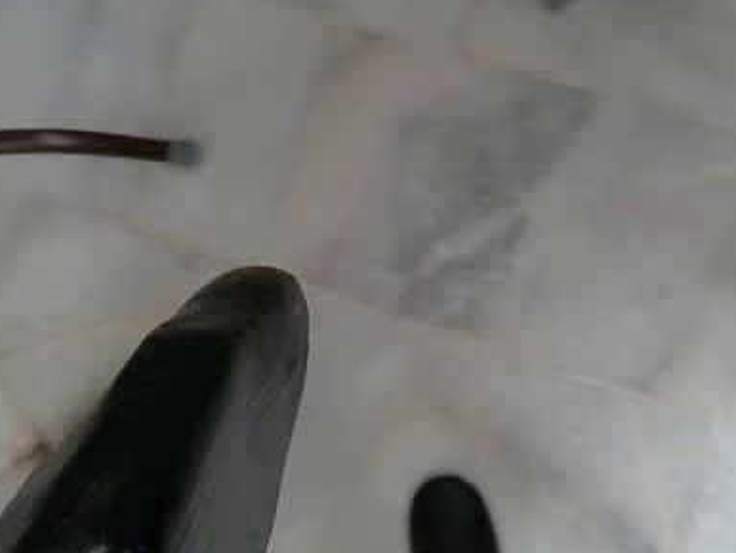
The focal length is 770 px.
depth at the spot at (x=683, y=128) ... 67.9 centimetres.
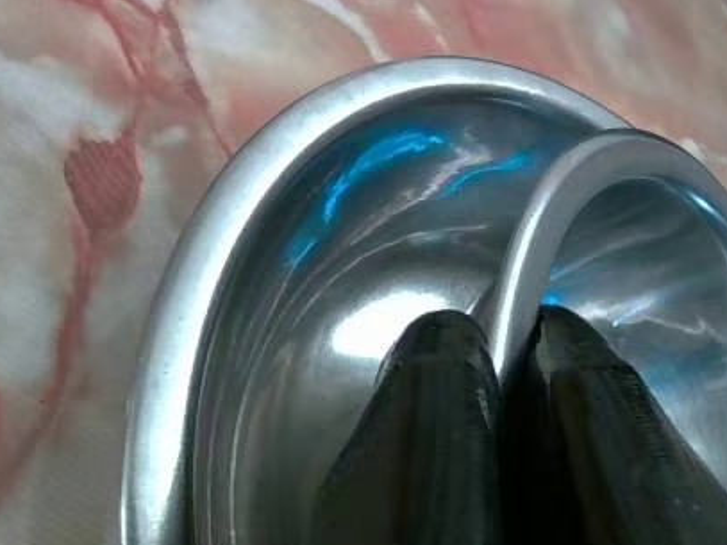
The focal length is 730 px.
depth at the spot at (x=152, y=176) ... 15.6 centimetres.
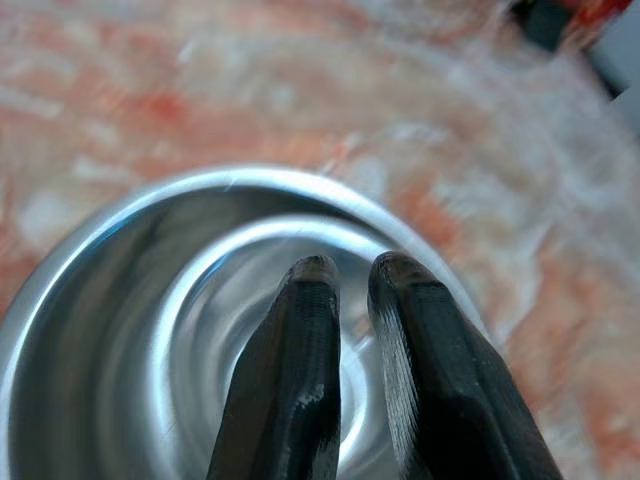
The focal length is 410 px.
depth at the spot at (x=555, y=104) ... 50.9 centimetres.
